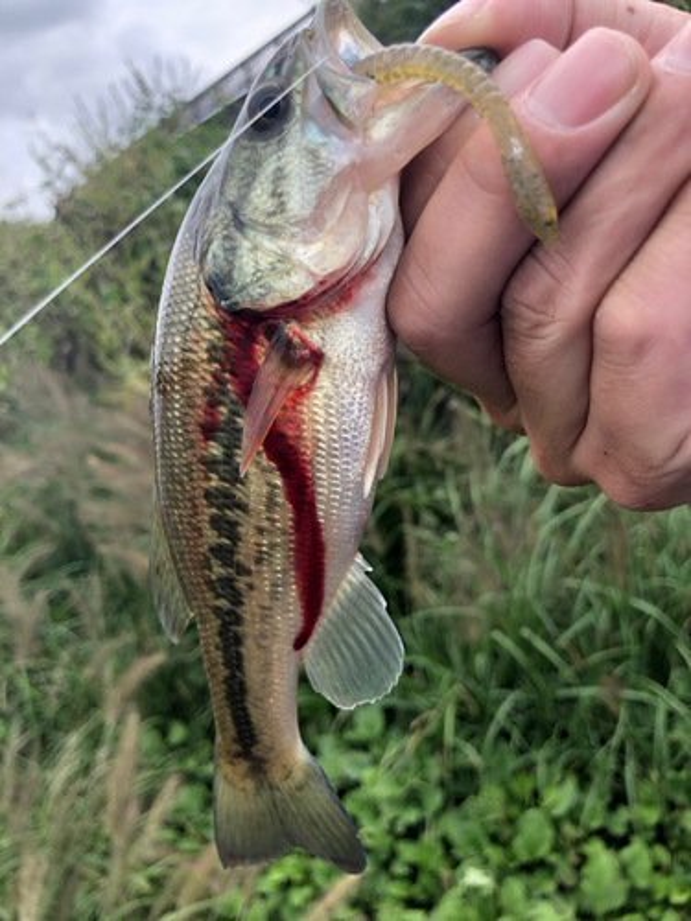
Estimate depth: the soft plastic worm lure. Answer: About 12.7 cm.
